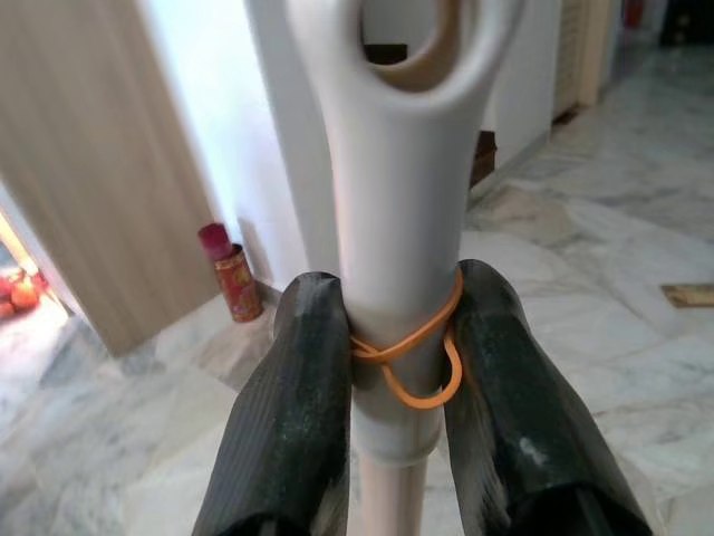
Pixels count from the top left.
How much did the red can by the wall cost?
The photo can't tell me that.
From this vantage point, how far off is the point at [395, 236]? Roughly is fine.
about 67 millimeters
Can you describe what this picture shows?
Two dark gripper fingers hold a white pole-like object with a looped hole at its top and an orange band around it, above a marble-patterned floor with a red can standing near the wall.
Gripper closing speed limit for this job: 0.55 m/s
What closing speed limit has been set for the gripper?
0.55 m/s
